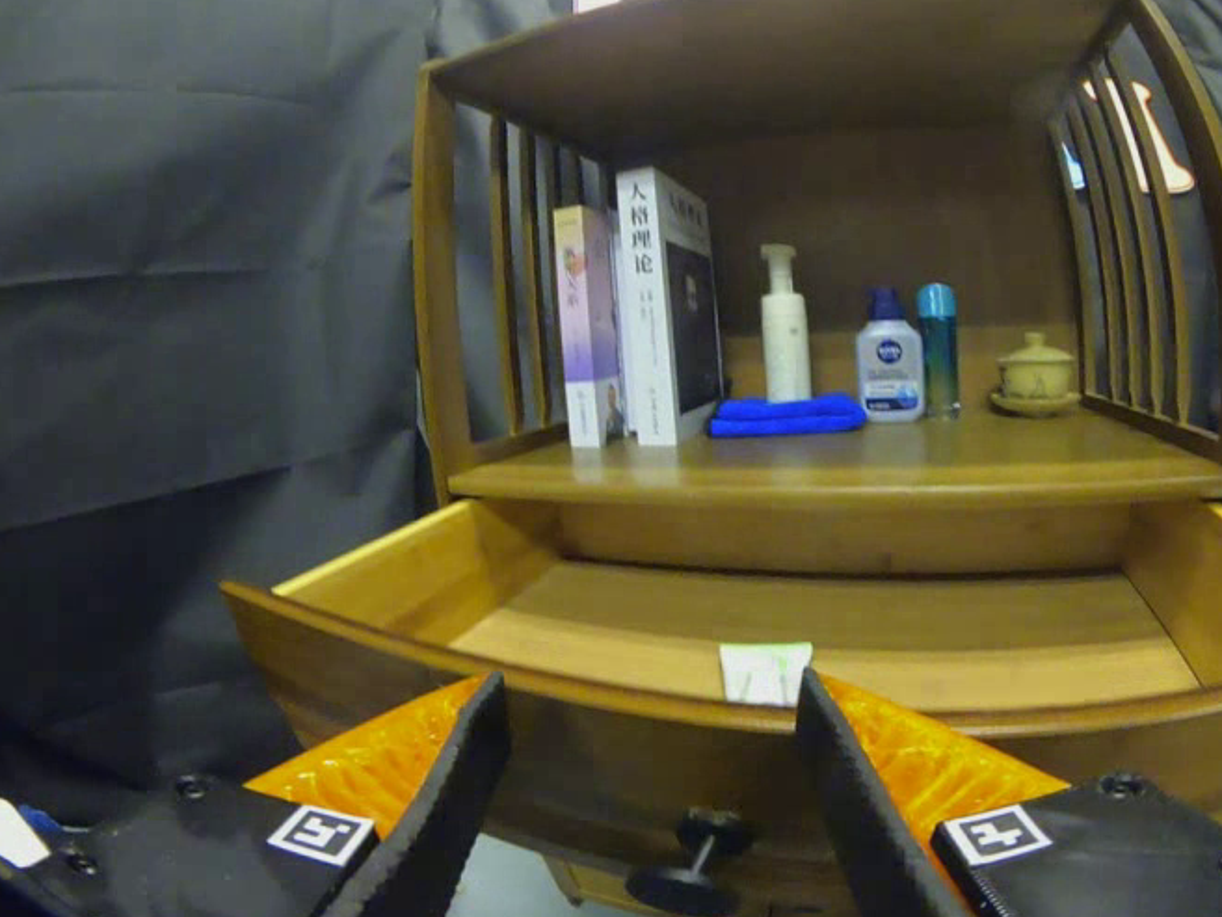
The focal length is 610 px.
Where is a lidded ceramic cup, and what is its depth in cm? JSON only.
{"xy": [1035, 376], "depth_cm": 47.6}
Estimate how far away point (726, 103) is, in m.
0.515
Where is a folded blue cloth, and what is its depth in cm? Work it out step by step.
Location: (785, 415)
Edges: (709, 419), (867, 414)
Size in pixels = √((867 - 709)² + (419 - 414)²) = 158 px
Physical size ≈ 13.8 cm
Depth = focal length × physical size / size in pixels = 610 × 13.8 / 158 = 53.3 cm
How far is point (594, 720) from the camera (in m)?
0.162
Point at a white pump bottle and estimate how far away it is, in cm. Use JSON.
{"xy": [782, 326], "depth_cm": 56.2}
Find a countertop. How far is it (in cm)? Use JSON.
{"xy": [951, 464], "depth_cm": 35.3}
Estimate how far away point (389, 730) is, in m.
0.110
